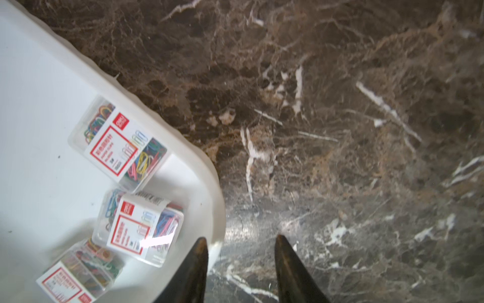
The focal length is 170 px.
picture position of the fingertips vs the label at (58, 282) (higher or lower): higher
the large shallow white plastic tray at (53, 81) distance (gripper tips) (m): 0.214
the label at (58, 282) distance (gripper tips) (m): 0.194
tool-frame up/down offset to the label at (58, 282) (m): 0.086 down
